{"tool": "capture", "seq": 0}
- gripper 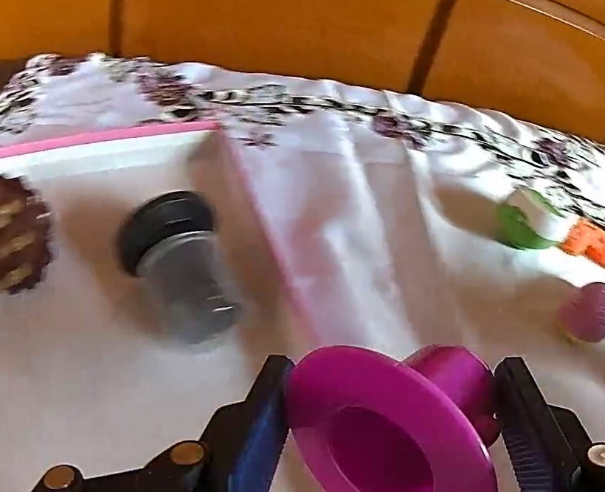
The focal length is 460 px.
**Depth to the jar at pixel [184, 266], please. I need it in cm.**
20.9 cm.

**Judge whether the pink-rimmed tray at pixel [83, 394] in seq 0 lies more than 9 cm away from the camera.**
Yes.

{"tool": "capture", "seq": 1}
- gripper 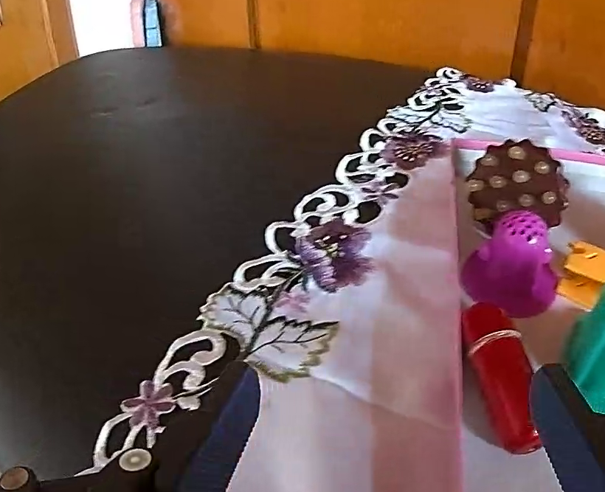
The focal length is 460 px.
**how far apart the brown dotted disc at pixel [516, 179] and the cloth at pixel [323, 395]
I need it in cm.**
16.0 cm.

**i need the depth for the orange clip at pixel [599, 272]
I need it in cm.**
20.5 cm.

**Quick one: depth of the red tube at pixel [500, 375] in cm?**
16.9 cm.

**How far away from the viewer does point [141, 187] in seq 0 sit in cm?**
30.1 cm.

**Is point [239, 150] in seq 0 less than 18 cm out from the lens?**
No.

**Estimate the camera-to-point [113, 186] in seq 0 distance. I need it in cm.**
29.6 cm.

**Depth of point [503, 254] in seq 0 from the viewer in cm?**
33.0 cm.

